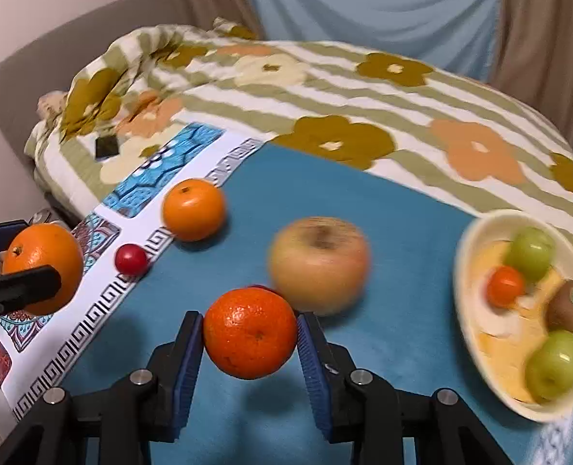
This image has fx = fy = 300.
The cream oval bowl located at (463, 284) vs the small red fruit located at (131, 260): is the first one nearer the camera? (yes/no) Yes.
Given the smaller mandarin located at (250, 332) and the apple located at (319, 266), return the one farther from the camera. The apple.
what depth is the point at (305, 87) at ~859 mm.
Can you tell how far the point at (448, 221) is from the camera? ~279 mm.
